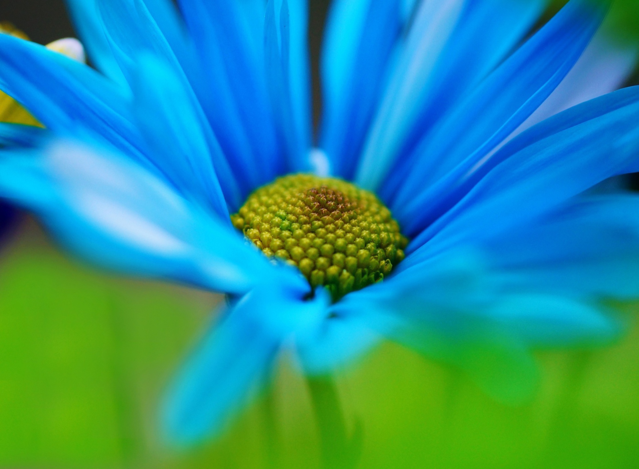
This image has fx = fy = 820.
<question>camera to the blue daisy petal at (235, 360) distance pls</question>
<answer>Close to 6.3cm.</answer>
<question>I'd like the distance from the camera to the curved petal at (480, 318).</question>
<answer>Around 6.8cm.</answer>
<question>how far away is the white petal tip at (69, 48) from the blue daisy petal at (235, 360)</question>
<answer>5.2cm</answer>
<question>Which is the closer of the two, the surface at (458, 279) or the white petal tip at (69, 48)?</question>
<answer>That's the surface at (458, 279).</answer>
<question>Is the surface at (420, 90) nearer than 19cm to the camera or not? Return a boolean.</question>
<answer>true</answer>
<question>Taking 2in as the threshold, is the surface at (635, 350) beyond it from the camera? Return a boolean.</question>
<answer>true</answer>
